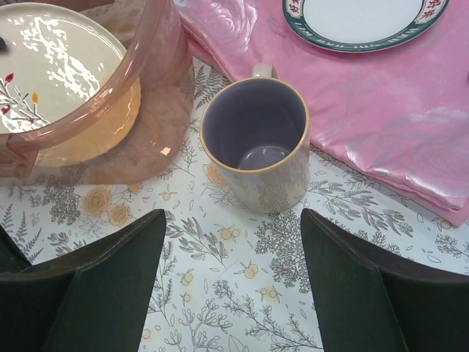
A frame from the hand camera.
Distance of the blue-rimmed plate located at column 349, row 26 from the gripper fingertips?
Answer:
~341 mm.
